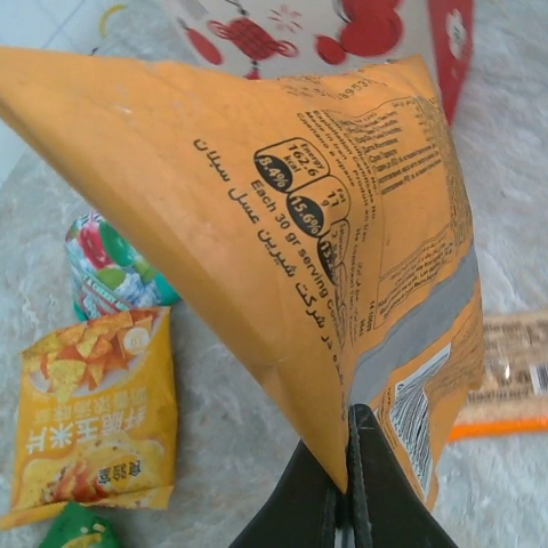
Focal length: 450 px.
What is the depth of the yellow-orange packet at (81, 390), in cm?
33.0
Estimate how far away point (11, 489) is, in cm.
31.5
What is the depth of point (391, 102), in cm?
10.3
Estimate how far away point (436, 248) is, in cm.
10.4
